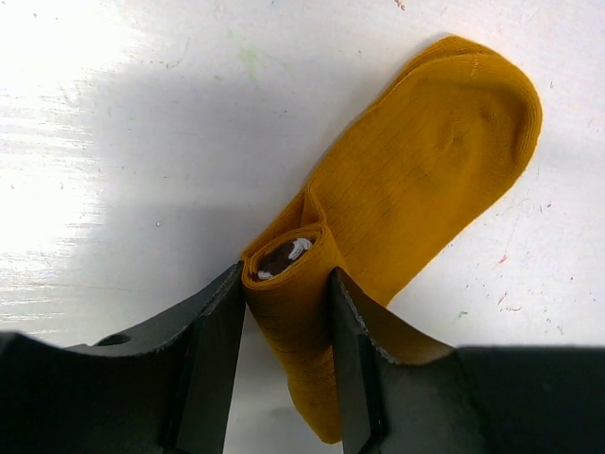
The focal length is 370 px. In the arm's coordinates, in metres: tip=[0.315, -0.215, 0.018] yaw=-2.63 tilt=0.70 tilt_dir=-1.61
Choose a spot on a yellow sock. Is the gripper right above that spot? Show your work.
Yellow sock: at (446, 139)
Where the gripper would land: (286, 273)
Offset right in the picture ≈ 0.077 m
Offset up in the picture ≈ 0.052 m
Picture right, in the arm's axes = (cos(yaw), sin(yaw)) = (cos(-2.63), sin(-2.63)) = (-0.872, -0.490)
Picture up, in the arm's axes = (-sin(yaw), cos(yaw)) = (0.490, -0.872)
Move = offset right · picture right + offset up · picture up = 0.077 · (-0.872, -0.490) + 0.052 · (0.490, -0.872) = (-0.042, -0.083) m
Target = tip + move = (0.315, -0.215) + (-0.042, -0.083) = (0.273, -0.298) m
Distance to move = √((-0.042)² + (-0.083)²) = 0.093 m
Lined up (within 0.02 m)? 0.093 ≥ 0.02, so no
